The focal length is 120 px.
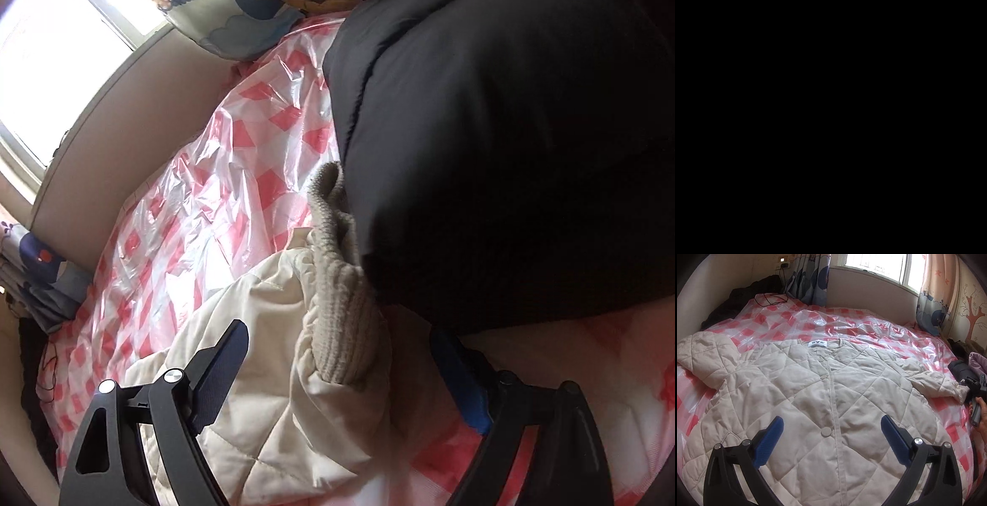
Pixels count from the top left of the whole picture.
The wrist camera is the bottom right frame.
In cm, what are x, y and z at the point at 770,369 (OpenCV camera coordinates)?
(-14.6, -3.3, 25.4)

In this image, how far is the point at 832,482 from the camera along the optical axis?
10.2 cm

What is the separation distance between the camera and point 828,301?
797mm

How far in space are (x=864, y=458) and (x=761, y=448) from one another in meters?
0.130

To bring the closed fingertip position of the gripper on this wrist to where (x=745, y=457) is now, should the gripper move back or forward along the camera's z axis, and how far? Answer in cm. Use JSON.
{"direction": "back", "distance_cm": 8.5}

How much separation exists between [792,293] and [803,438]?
3.074 feet

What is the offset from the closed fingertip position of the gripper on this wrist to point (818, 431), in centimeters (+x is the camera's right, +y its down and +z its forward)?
(-2.0, 3.2, 2.8)

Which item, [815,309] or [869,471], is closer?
[869,471]

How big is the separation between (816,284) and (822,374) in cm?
78.3

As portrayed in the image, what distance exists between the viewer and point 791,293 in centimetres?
65.3

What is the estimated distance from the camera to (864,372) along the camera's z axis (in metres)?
0.296

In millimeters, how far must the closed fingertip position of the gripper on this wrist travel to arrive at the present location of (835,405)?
67

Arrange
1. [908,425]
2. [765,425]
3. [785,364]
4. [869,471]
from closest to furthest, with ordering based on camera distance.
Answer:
[869,471] → [765,425] → [908,425] → [785,364]

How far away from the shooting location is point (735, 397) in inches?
6.81

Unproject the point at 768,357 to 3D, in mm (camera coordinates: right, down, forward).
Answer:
(-181, -73, 293)

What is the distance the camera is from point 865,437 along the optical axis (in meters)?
0.158

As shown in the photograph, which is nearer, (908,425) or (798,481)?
(798,481)

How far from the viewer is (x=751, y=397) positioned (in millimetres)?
184

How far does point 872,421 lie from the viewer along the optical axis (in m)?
0.179

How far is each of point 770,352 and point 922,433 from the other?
1.442 feet

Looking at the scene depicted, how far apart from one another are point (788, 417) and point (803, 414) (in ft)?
0.080

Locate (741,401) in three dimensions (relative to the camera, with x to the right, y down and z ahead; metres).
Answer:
(-0.169, 0.032, 0.174)

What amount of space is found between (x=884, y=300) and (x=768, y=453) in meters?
1.192

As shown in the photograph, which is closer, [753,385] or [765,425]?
[765,425]

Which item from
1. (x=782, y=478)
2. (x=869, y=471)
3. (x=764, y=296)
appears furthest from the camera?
(x=764, y=296)

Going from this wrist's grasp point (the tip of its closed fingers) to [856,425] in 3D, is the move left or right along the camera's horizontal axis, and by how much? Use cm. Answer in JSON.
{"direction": "right", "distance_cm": 3.7}

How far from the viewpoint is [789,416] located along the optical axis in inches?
6.72
